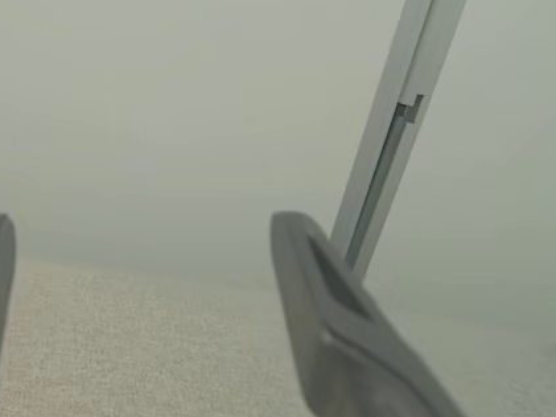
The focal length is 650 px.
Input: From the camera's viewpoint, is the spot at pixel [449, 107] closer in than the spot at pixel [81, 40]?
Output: no
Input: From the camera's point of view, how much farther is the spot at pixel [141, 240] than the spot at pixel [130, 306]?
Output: about 12.6 inches
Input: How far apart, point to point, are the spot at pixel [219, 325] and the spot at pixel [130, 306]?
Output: about 2.4 inches
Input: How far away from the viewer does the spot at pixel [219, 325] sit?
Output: about 17.2 inches
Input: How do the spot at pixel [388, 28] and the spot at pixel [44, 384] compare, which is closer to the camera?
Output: the spot at pixel [44, 384]
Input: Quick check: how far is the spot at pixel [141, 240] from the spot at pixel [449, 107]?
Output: about 15.5 inches
